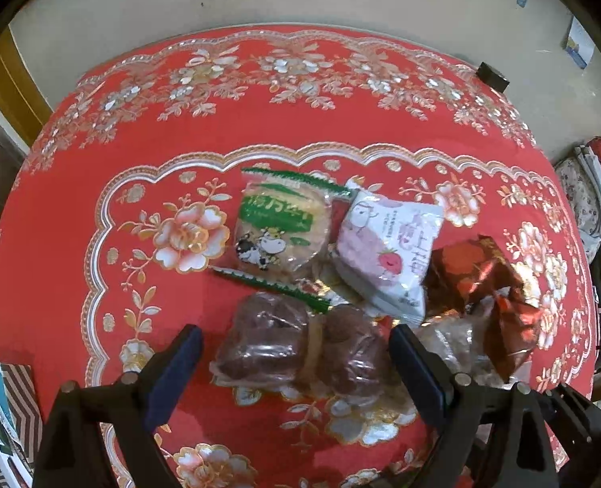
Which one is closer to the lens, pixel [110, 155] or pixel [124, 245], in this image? pixel [124, 245]
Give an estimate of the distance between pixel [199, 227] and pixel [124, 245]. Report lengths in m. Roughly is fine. 0.06 metres
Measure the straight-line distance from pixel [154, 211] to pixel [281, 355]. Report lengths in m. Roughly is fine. 0.12 metres
